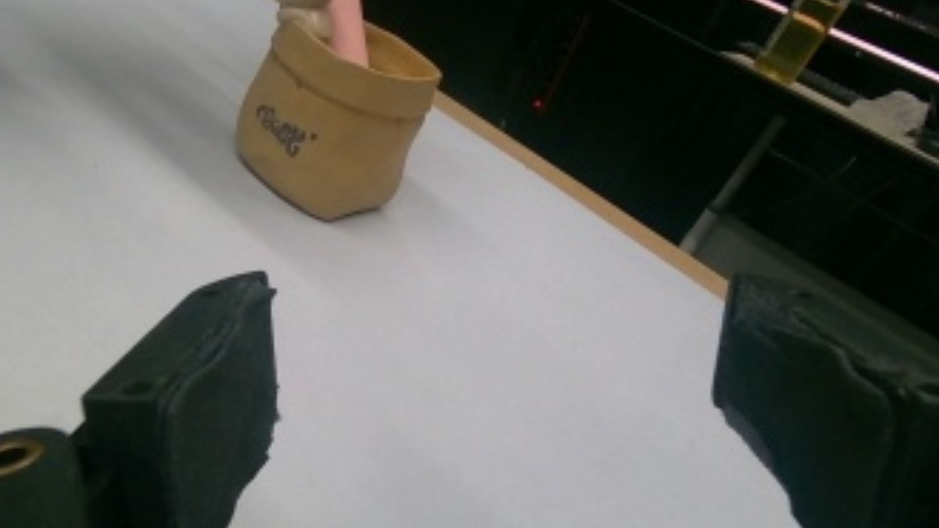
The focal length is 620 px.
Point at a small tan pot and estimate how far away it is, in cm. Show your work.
Location: (329, 118)
Opposite edges: (254, 82), (406, 148)
Size in the image = sqrt((406 - 254)^2 + (148 - 82)^2) = 166 px
True size: about 7.6 cm
Distance from the camera = focal length * true size / size in the image = 620 * 7.6 / 166 = 28.4 cm
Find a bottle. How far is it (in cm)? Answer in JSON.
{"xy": [817, 7], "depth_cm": 107.0}
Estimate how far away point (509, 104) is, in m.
1.792
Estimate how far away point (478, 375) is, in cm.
24.5
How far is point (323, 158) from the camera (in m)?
0.276
